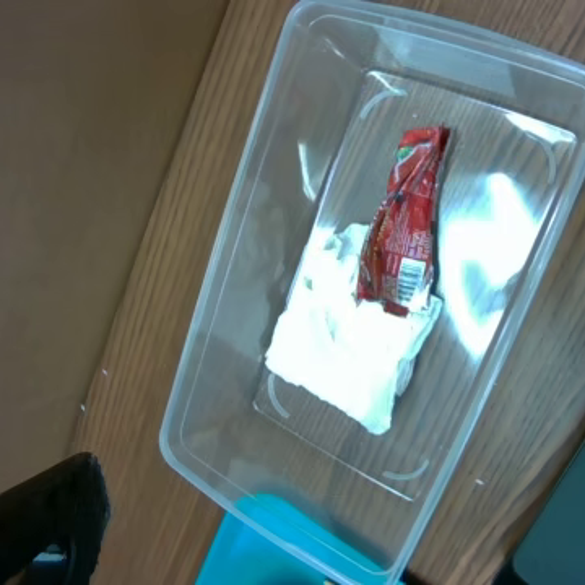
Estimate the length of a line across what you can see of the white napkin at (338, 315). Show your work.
True size ~ 11.4 cm
Opposite edges: (289, 294), (419, 351)
Size in the image = sqrt((419 - 289)**2 + (351 - 294)**2) = 142 px
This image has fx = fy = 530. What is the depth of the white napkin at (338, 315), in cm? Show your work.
Distance = focal length * true size / size in the image = 530 * 11.4 / 142 = 42.5 cm
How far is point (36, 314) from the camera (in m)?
0.42
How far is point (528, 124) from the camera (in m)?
0.35
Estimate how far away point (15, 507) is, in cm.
7.2
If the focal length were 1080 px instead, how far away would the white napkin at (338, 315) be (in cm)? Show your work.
Distance = focal length * true size / size in the image = 1080 * 11.4 / 142 = 86.7 cm
